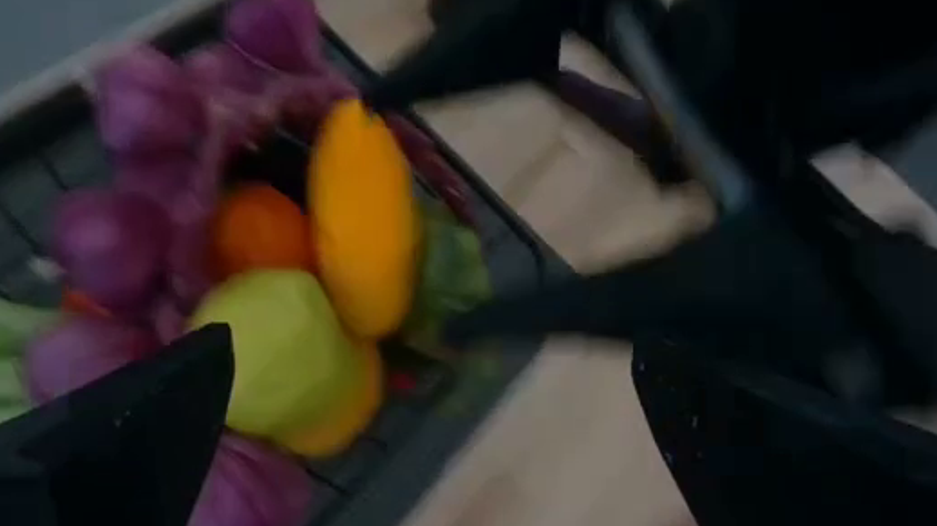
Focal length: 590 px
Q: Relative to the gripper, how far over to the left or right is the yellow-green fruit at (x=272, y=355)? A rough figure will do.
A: left by 6cm
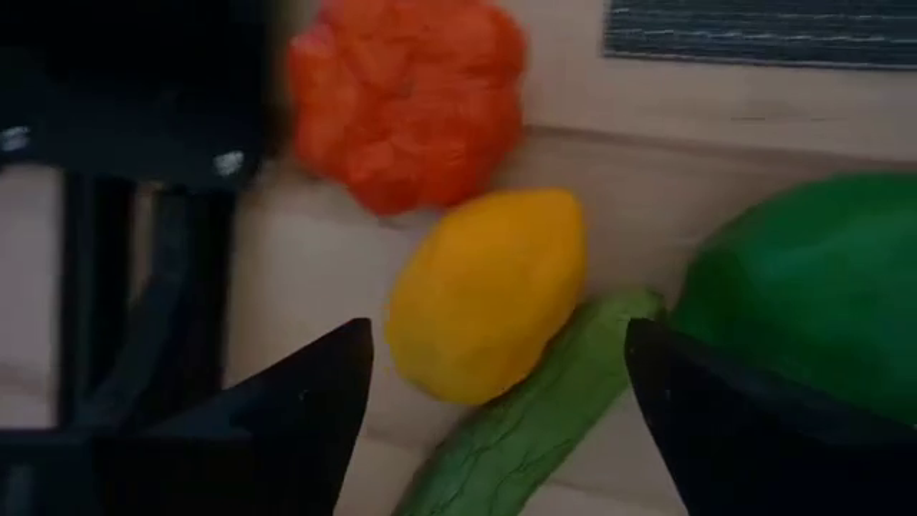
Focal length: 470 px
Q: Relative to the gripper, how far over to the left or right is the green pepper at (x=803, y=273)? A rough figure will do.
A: right by 7cm
